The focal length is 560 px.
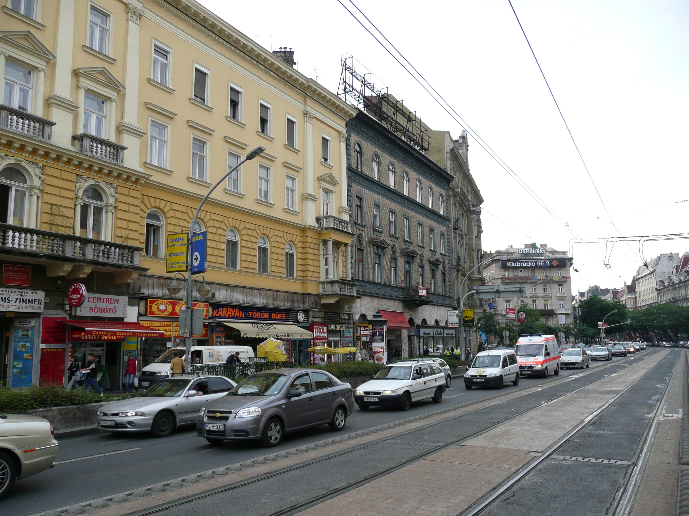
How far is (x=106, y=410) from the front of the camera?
519 inches

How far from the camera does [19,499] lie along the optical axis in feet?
25.3

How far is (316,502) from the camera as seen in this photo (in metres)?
7.27

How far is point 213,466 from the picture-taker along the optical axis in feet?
31.9

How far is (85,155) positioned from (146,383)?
864cm

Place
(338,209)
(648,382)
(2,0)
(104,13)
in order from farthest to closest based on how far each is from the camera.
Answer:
1. (338,209)
2. (648,382)
3. (104,13)
4. (2,0)

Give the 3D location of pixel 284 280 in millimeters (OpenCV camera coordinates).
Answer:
(-3341, 1260, 31562)

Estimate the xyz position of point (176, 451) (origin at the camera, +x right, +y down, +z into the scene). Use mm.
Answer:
(-3393, 3919, 11414)

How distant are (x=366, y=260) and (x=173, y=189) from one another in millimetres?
17583

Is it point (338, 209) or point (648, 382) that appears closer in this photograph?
point (648, 382)

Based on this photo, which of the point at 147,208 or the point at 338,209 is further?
the point at 338,209

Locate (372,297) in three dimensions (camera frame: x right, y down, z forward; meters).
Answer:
(1.94, 2.75, 39.62)

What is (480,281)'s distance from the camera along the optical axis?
65312 mm

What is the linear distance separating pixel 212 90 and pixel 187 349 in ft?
50.1

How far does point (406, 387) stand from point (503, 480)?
9.39 metres

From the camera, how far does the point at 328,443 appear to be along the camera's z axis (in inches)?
452

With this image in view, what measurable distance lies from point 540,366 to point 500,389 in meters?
8.49

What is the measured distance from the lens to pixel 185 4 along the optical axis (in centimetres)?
2606

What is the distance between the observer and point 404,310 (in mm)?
44500

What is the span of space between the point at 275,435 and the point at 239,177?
1949cm

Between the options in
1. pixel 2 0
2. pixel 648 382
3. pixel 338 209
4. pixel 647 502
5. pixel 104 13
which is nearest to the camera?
pixel 647 502

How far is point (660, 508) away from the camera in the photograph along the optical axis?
6930 mm

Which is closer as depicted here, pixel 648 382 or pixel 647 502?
pixel 647 502
